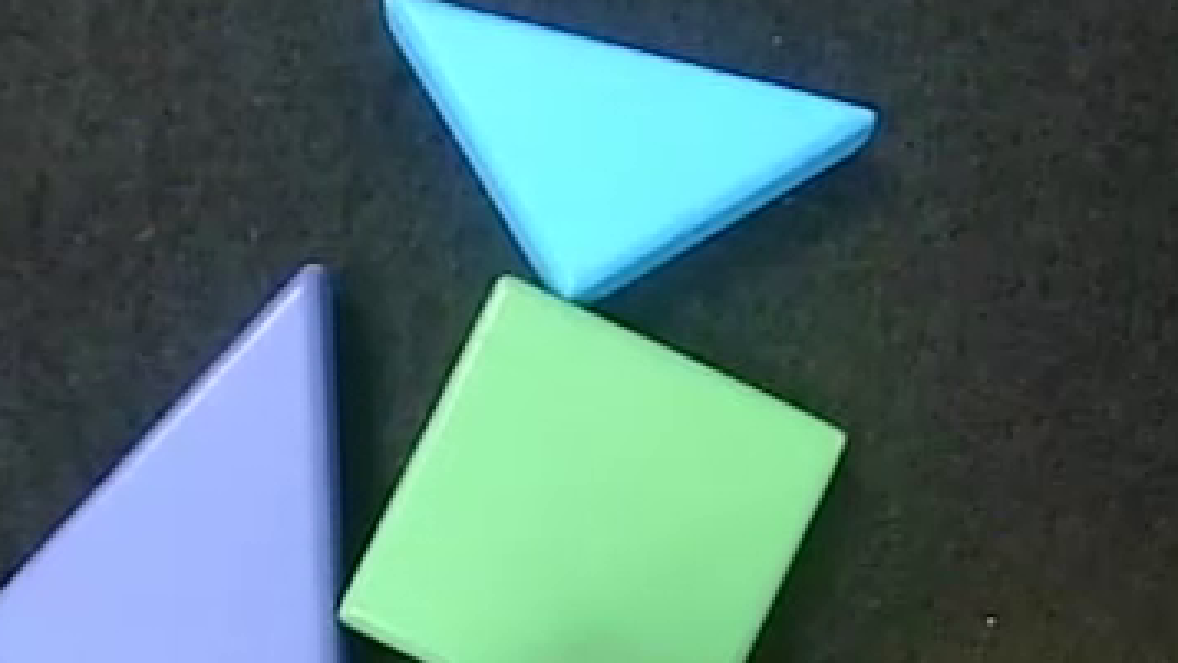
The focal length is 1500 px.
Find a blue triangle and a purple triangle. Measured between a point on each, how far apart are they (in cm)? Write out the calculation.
Blue triangle: pixel (608, 136), depth ≈ 13.6 cm
Purple triangle: pixel (196, 588), depth ≈ 13.2 cm
Difference across the image ≈ 5.5 cm
Depth difference = 13.6 - 13.2 = 0.4 cm
Straight-line distance = sqrt(difference across the image^2 + depth difference^2) = sqrt(5.5^2 + 0.4^2) = 5.5 cm
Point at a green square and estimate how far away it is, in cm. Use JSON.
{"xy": [592, 526], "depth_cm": 13.2}
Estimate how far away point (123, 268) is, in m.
0.145
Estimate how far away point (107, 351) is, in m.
0.144
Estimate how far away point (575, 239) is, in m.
0.135
